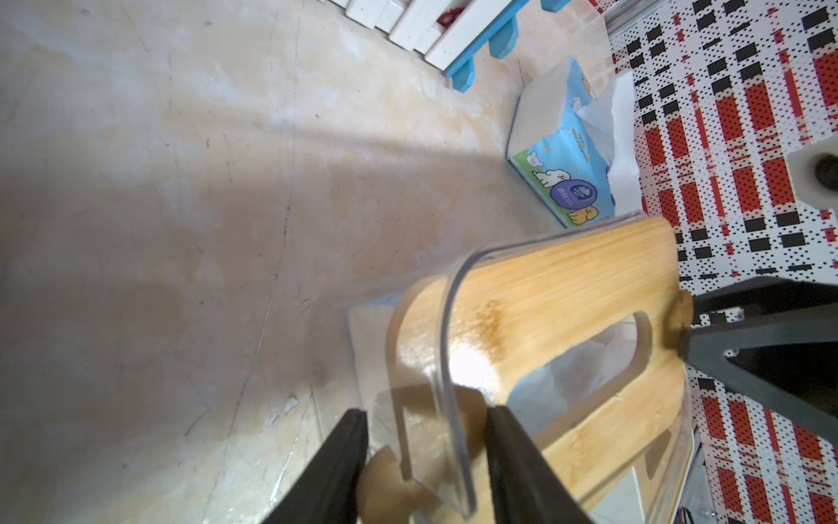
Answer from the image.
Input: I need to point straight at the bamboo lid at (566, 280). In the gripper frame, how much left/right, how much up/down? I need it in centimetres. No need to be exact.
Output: Move 6 cm right and 3 cm up.
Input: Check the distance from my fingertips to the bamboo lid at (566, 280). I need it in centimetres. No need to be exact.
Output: Distance is 7 cm.
